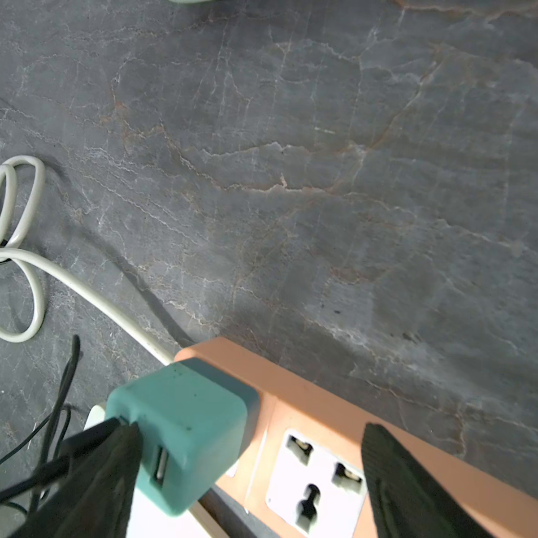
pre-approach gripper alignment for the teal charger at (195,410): 2.0 centimeters to the left, then 0.4 centimeters up.
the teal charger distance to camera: 9.9 centimeters.
